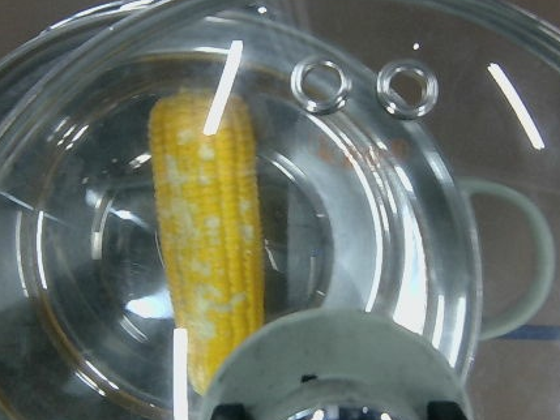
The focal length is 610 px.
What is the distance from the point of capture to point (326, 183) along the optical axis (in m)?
0.280

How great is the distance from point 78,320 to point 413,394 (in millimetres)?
172

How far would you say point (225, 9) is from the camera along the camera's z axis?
0.187 meters

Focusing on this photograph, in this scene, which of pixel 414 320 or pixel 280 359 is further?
pixel 414 320

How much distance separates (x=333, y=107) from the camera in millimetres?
237

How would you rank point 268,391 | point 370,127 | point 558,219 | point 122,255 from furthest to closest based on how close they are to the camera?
1. point 558,219
2. point 122,255
3. point 370,127
4. point 268,391

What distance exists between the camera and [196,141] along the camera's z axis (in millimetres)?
273

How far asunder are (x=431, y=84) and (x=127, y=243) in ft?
0.488

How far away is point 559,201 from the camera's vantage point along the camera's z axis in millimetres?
375

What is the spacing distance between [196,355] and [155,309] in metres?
0.032

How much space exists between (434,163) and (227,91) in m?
0.090

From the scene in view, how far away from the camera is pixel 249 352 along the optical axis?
14.7 centimetres

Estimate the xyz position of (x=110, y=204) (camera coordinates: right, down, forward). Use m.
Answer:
(-0.074, -0.003, 0.267)

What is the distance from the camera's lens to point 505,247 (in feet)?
1.248

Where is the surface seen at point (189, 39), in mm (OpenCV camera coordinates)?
(-31, -58, 208)

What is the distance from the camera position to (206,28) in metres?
0.204

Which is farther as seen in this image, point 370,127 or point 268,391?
point 370,127

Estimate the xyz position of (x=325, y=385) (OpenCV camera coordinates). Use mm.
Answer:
(10, 39, 134)

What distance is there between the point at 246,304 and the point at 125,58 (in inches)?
5.58

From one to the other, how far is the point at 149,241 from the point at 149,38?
0.378 feet

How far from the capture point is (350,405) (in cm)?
12.5

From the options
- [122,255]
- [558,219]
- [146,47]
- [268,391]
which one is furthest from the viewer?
[558,219]

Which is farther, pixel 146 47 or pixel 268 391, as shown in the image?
pixel 146 47
